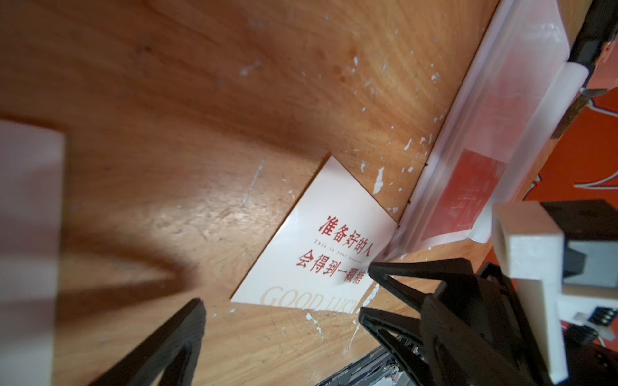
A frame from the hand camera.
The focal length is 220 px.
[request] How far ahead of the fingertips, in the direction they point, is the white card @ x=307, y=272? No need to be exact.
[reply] The white card @ x=307, y=272 is 4 cm ahead.
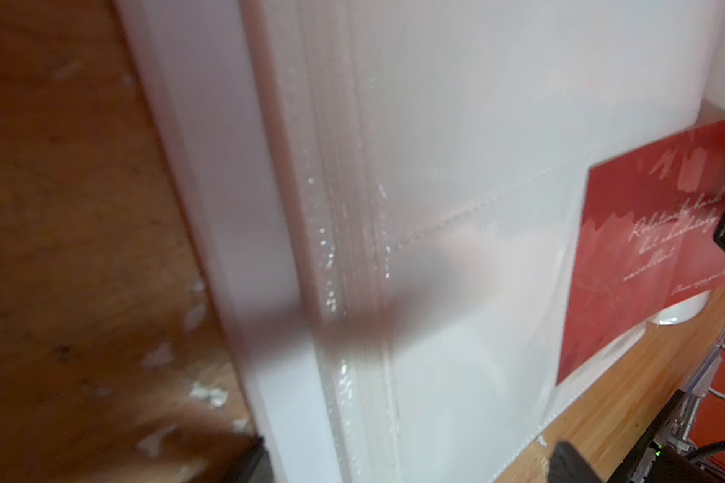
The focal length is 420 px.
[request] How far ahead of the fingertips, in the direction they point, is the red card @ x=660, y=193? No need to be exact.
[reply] The red card @ x=660, y=193 is 8 cm ahead.
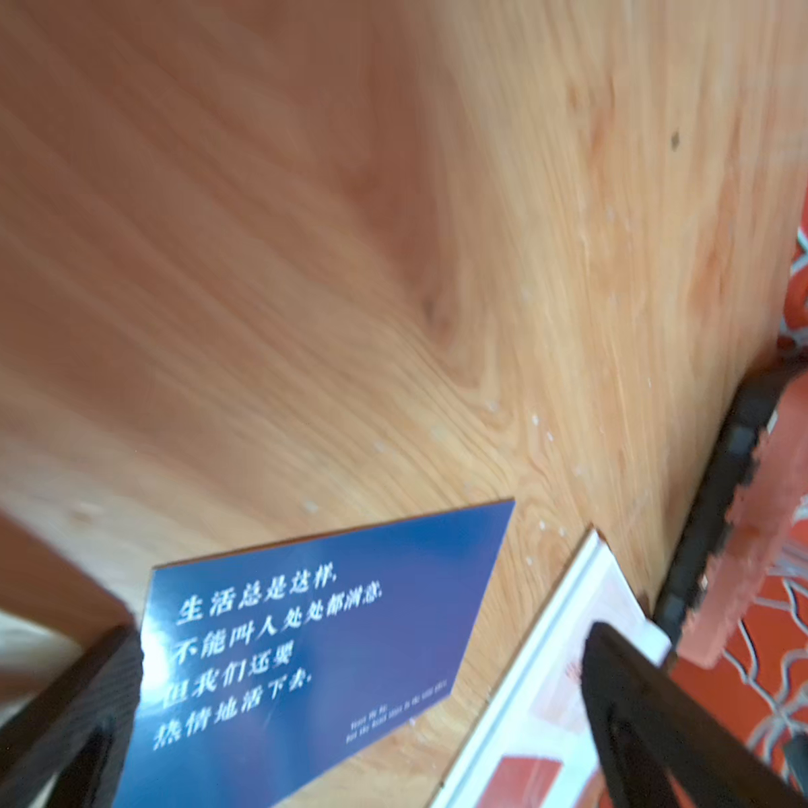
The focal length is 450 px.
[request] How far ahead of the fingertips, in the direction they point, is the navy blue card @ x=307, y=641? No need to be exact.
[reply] The navy blue card @ x=307, y=641 is 2 cm ahead.
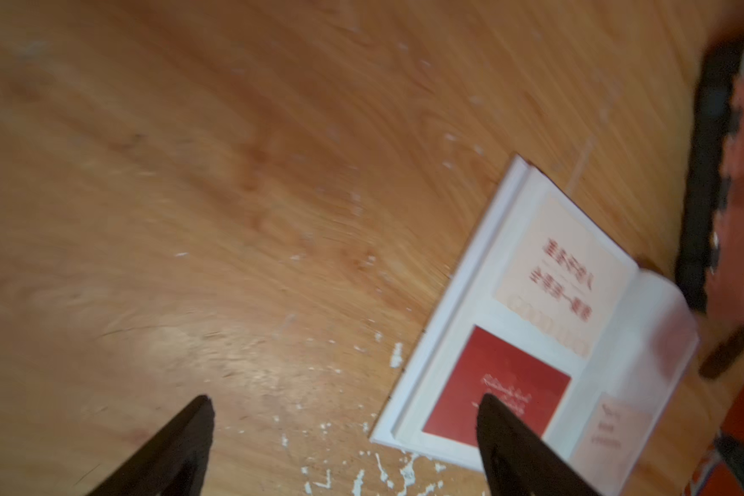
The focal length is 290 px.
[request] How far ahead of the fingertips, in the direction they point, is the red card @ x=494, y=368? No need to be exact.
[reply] The red card @ x=494, y=368 is 12 cm ahead.
